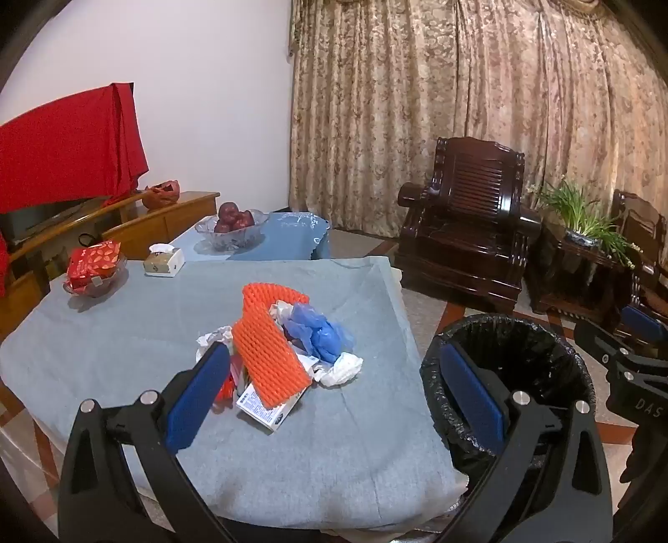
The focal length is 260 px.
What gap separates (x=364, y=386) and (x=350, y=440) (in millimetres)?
94

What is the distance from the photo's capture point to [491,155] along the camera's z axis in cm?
149.7

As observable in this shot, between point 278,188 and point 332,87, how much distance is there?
1.212 m

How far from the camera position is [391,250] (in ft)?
7.006

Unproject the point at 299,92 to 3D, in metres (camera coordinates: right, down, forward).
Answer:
(-0.384, -1.928, 2.208)

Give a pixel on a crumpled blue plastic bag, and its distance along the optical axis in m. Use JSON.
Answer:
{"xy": [316, 330], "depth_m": 0.356}

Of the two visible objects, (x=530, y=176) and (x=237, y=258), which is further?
(x=530, y=176)

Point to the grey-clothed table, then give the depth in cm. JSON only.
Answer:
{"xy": [125, 325], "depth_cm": 43.8}

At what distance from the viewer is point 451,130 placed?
1660mm

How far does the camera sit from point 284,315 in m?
0.358

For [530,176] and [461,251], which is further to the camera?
[530,176]

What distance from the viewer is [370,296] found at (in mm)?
553

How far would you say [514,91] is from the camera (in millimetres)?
1241

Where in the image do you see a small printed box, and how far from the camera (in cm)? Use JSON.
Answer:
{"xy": [261, 411], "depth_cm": 27.5}

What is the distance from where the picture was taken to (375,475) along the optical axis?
0.750ft

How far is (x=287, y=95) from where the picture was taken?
2229mm

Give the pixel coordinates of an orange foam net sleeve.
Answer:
(266, 355)

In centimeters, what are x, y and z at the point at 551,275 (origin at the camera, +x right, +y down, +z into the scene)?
(131.6, 0.4, 115.6)

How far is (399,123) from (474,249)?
54.22 inches

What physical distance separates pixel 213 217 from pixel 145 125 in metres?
1.190

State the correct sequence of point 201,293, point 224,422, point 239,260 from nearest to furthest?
point 224,422
point 201,293
point 239,260
